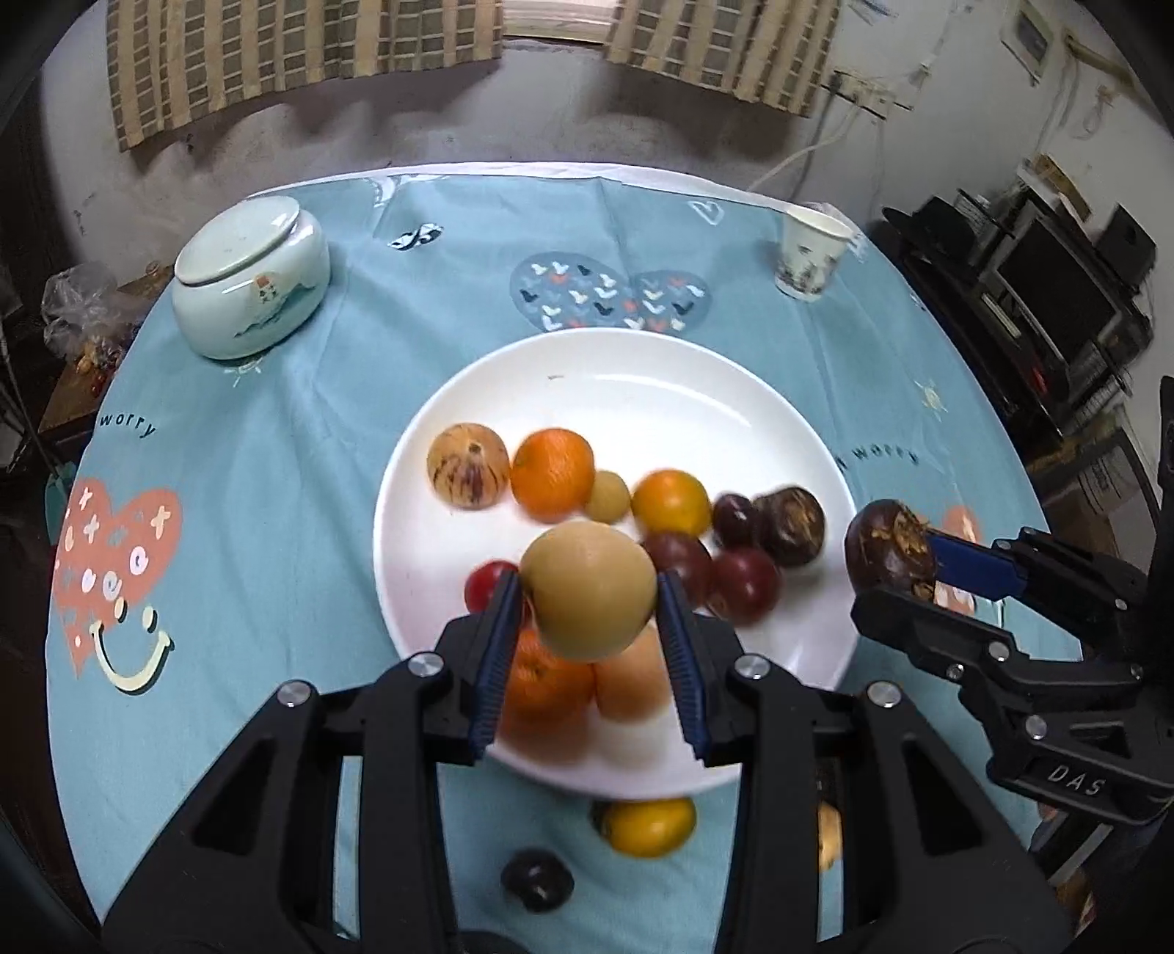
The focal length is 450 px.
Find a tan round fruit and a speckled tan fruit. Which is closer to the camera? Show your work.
Tan round fruit: pixel (588, 577), depth ≈ 10.8 cm
Speckled tan fruit: pixel (467, 455), depth ≈ 20.5 cm
Depths: 10.8 < 20.5
Closer to the camera: tan round fruit
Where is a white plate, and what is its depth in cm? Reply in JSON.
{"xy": [654, 402], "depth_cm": 27.7}
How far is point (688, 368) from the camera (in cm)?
27.6
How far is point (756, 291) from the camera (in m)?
0.379
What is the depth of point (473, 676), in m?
0.076
